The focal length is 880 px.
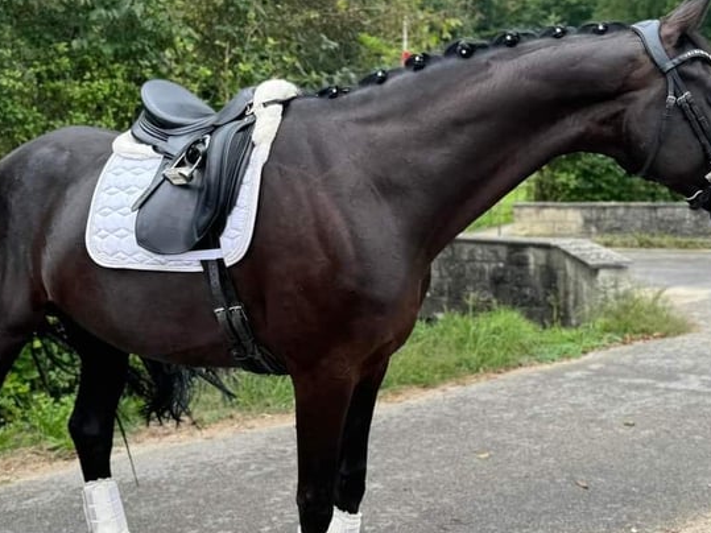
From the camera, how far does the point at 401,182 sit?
284 centimetres

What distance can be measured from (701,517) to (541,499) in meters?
0.75

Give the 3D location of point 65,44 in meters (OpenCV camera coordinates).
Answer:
(-2.11, -1.62, 6.48)

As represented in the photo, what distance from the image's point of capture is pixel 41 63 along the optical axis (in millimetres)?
6463

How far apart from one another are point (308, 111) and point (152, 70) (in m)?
4.18

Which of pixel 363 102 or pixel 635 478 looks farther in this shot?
pixel 635 478

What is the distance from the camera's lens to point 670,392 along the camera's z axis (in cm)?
646

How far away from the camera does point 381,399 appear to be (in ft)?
22.0

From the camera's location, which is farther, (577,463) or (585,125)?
(577,463)

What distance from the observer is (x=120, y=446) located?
228 inches

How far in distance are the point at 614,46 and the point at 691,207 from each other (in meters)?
0.57

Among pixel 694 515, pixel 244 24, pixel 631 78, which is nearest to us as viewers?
pixel 631 78

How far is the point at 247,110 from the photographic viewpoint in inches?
123

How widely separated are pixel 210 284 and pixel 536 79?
1262 mm

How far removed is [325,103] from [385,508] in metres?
2.20

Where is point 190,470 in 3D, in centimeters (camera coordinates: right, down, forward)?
(-93, 115, 505)

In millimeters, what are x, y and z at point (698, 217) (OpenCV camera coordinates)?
(6567, -946, 16609)

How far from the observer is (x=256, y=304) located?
9.71ft

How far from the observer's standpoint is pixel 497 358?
7715 millimetres

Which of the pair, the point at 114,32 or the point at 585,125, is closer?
the point at 585,125

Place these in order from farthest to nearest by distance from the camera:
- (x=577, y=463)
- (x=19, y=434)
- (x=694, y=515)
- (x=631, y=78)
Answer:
(x=19, y=434)
(x=577, y=463)
(x=694, y=515)
(x=631, y=78)

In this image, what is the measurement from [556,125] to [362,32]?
7.19 meters

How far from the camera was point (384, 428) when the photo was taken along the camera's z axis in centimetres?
585
